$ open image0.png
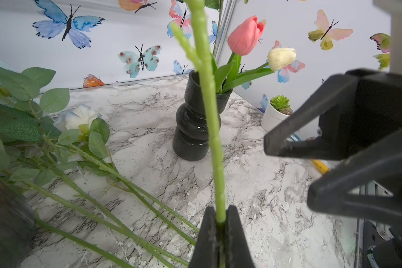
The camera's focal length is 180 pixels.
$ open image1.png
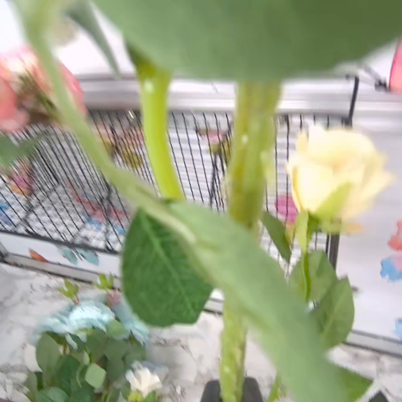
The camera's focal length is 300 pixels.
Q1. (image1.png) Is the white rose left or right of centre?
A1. right

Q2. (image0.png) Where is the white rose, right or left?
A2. left

